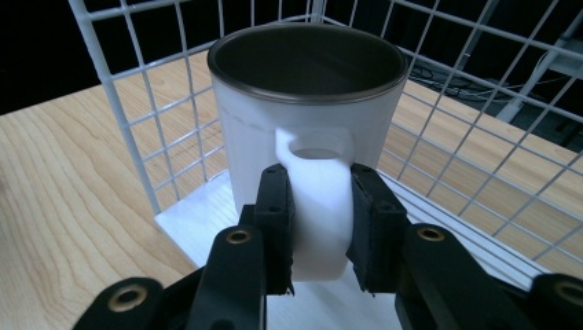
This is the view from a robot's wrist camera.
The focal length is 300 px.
**Distance from camera to point (325, 208) minus distance to point (506, 307): what is it?**
3.2 cm.

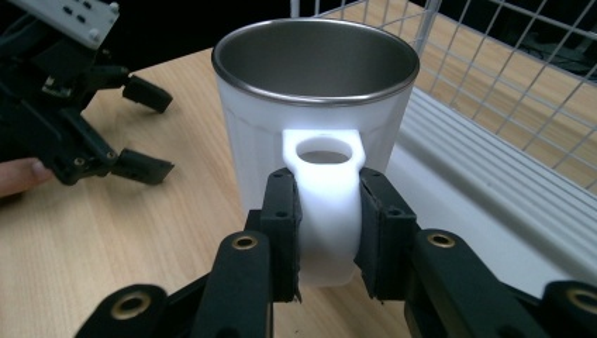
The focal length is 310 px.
**Distance from camera to point (118, 116) minus distance to the mug at pixel (310, 119): what is it?**
21.2 cm.

